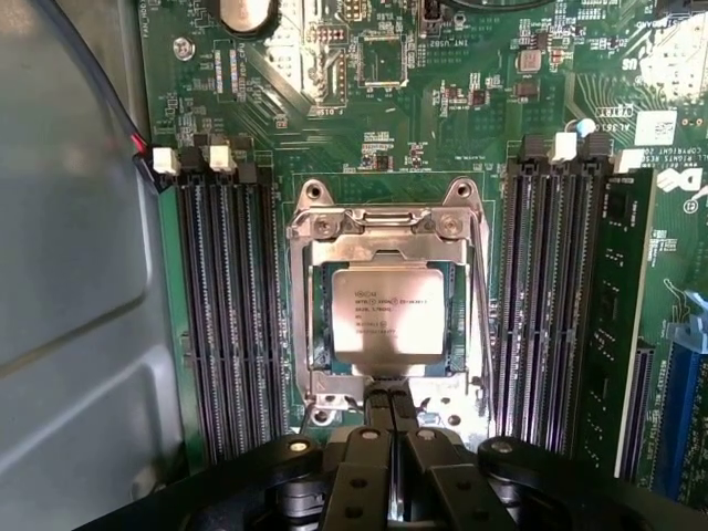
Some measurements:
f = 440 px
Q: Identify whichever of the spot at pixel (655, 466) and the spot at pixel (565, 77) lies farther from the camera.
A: The spot at pixel (655, 466).
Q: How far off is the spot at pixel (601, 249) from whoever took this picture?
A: Roughly 155 millimeters from the viewpoint.
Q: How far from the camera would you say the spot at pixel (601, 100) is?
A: Depth: 152 millimeters.
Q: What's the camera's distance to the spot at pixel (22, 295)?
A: Approximately 111 millimeters.
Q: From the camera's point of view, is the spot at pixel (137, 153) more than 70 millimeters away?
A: yes
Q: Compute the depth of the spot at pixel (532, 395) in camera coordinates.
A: 175 millimeters, roughly.
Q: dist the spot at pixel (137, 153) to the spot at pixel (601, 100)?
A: Somewhere around 166 millimeters.
